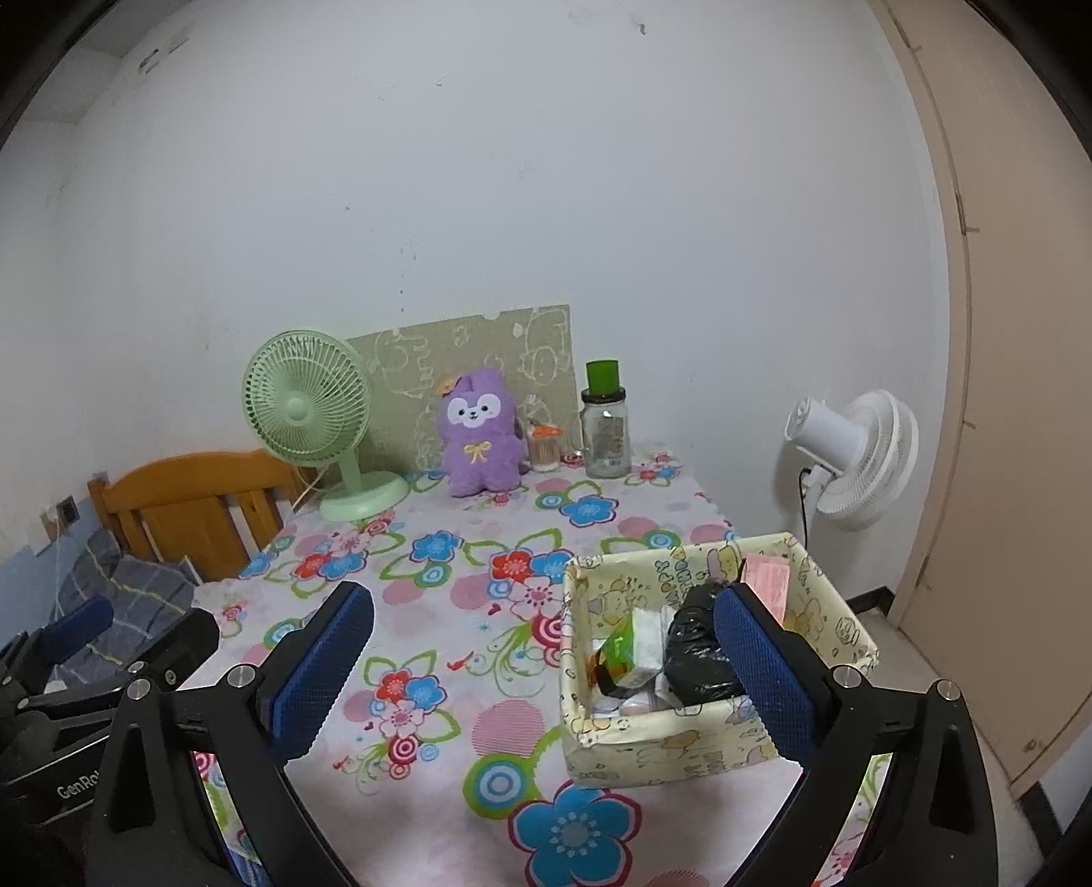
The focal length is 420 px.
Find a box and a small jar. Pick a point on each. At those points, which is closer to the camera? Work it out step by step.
Box: at (714, 737), depth ≈ 18.0 cm
Small jar: at (605, 420), depth ≈ 65.2 cm
Compare the depths: 18.0 < 65.2
Closer to the camera: box
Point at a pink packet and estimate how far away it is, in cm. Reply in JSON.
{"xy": [768, 574], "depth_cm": 25.9}
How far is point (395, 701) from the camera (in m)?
0.31
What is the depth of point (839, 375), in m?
0.77
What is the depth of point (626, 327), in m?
0.73
